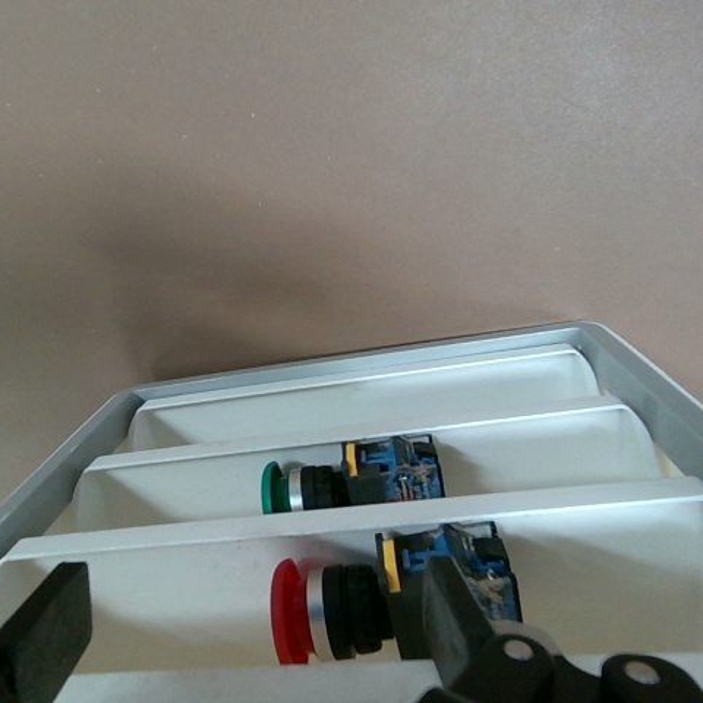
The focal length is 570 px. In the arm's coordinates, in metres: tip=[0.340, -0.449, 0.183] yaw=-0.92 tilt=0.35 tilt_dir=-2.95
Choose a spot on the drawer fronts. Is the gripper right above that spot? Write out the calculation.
Drawer fronts: pixel (262, 577)
Going straight down, the gripper lands at: (328, 338)
Offset right in the image: about -0.006 m
Offset up in the image: about -0.027 m
Image right, in the arm's axes = (cos(yaw), sin(yaw)) = (cos(-0.92), sin(-0.92)) = (0.606, -0.796)
Image up, in the arm's axes = (-sin(yaw), cos(yaw)) = (0.796, 0.606)
Move = offset right * image right + offset up * image up = -0.006 * (0.606, -0.796) + (-0.027) * (0.796, 0.606) = (-0.025, -0.012) m
Goal = tip + move = (0.340, -0.449) + (-0.025, -0.012) = (0.315, -0.461) m
Distance to move = sqrt((-0.025)^2 + (-0.012)^2) = 0.028 m
Lined up (within 0.02 m)? 0.028 >= 0.02, so no
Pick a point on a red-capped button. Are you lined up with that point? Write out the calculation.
Red-capped button: pixel (328, 611)
Going straight down, the gripper lands at: (328, 338)
Offset right in the image: about 0.019 m
Offset up in the image: about -0.020 m
Image right, in the arm's axes = (cos(yaw), sin(yaw)) = (cos(-0.92), sin(-0.92)) = (0.606, -0.796)
Image up, in the arm's axes = (-sin(yaw), cos(yaw)) = (0.796, 0.606)
Move = offset right * image right + offset up * image up = 0.019 * (0.606, -0.796) + (-0.020) * (0.796, 0.606) = (-0.004, -0.027) m
Goal = tip + move = (0.340, -0.449) + (-0.004, -0.027) = (0.336, -0.476) m
Distance to move = sqrt((-0.004)^2 + (-0.027)^2) = 0.027 m
Lined up (within 0.02 m)? 0.027 >= 0.02, so no
